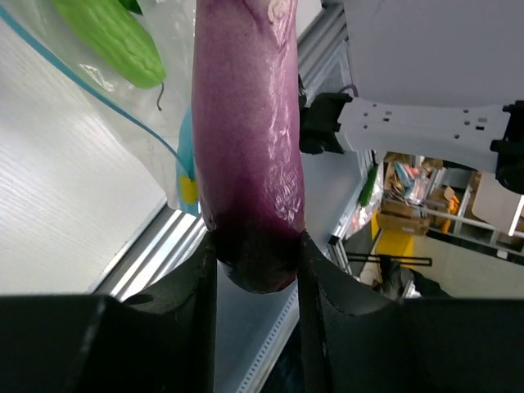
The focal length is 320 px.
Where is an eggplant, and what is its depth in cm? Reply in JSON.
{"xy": [246, 123], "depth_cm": 11.0}
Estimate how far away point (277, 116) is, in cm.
11.2
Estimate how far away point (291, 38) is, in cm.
10.6
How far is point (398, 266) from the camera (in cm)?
288.8
